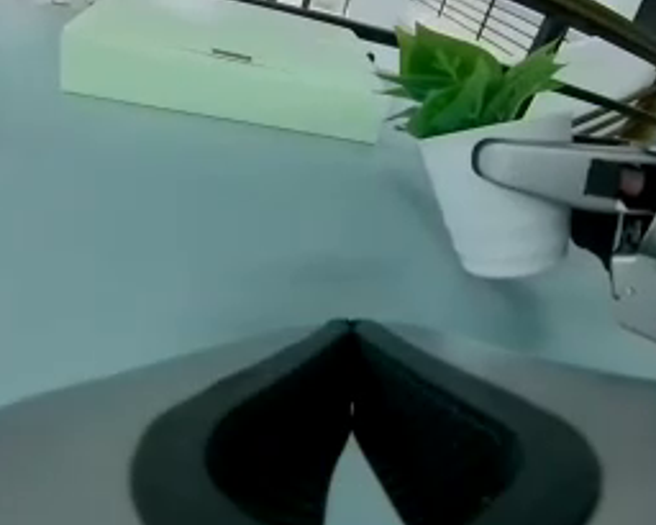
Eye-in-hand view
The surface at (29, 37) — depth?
It's roughly 339 millimeters from the lens.
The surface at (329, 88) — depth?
It's roughly 345 millimeters from the lens.
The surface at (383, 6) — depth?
It's roughly 6483 millimeters from the lens.
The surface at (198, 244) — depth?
It's roughly 243 millimeters from the lens.
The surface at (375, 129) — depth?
It's roughly 385 millimeters from the lens.
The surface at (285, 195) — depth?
It's roughly 299 millimeters from the lens.
